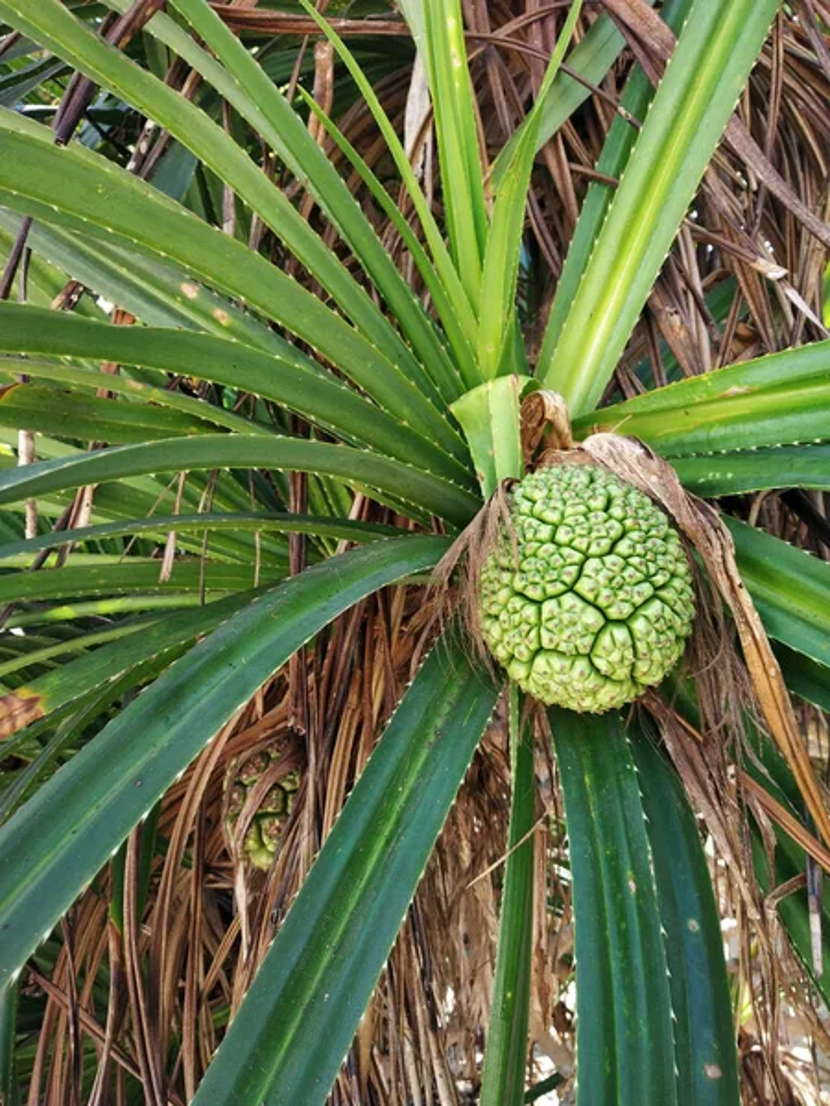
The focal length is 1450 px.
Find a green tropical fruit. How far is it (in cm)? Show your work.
Location: (585, 590)
Edges: (570, 463), (600, 712)
Apparent size = √((600 - 570)² + (712 - 463)²) = 251 px
True size ≈ 19.0 cm
Distance = focal length · true size / apparent size = 1450 · 19.0 / 251 = 109.8 cm
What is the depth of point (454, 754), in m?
1.067
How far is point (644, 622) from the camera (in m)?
1.084
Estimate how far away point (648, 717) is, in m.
1.213
